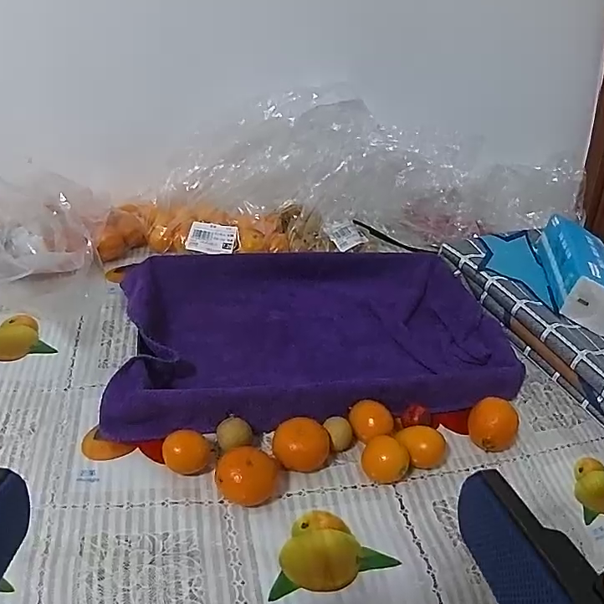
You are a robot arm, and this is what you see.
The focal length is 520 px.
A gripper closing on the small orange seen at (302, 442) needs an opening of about 0.041 metres.
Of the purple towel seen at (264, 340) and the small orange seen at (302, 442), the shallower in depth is the small orange.
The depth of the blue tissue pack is 0.458 metres.
